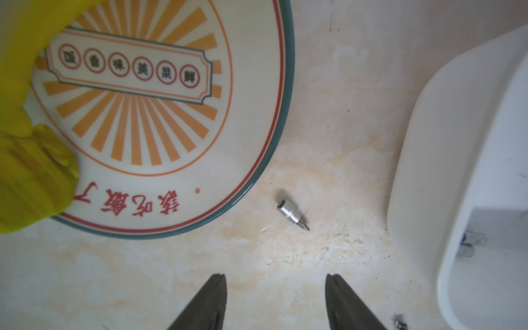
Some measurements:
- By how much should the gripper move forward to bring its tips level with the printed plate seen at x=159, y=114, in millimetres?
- Approx. 63 mm.
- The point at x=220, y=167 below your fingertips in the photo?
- No.
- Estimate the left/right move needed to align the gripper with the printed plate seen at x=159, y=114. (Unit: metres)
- Left 0.072 m.
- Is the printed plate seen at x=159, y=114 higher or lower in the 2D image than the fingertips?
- Higher.
